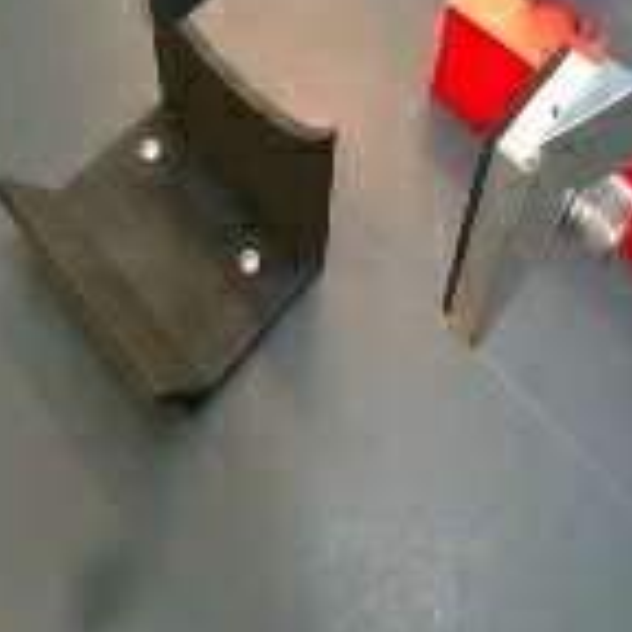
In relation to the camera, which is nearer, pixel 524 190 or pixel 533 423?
pixel 524 190

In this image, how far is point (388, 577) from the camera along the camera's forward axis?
28.6cm

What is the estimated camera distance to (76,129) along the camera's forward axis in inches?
14.68

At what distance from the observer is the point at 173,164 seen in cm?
35.7

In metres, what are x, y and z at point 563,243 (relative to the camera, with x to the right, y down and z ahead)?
(0.127, -0.028, 0.358)

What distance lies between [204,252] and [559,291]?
6.97 inches

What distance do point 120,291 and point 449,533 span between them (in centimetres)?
16.6

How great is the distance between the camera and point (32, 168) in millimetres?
360

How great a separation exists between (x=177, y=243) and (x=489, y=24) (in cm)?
18.0

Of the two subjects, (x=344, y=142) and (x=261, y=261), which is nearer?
(x=261, y=261)

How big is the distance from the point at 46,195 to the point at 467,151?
0.225 meters

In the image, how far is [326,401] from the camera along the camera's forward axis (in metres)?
0.316

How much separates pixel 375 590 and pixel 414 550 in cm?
2.1

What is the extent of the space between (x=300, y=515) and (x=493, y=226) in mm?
196

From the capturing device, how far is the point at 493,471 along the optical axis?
0.307 meters

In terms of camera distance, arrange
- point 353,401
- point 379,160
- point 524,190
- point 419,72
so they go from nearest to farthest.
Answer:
point 524,190, point 353,401, point 379,160, point 419,72

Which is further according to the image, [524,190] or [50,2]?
[50,2]

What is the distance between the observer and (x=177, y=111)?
1.203 ft

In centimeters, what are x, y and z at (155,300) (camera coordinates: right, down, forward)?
(-7.6, -0.6, 32.4)

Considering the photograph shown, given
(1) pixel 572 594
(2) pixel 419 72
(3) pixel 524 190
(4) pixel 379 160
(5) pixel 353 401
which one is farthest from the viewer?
(2) pixel 419 72

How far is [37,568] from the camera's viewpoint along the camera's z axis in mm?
279

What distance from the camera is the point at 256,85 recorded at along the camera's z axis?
39.2 cm

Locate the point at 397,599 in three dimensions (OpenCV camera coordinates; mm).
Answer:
(32, 85, 283)
